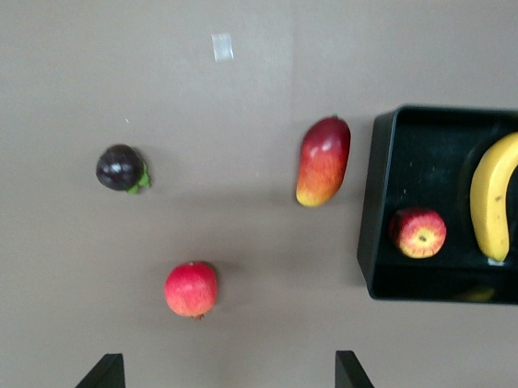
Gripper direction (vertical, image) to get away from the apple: down.
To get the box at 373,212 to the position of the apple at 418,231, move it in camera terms 64 millimeters right, 25 millimeters down and 11 millimeters forward.
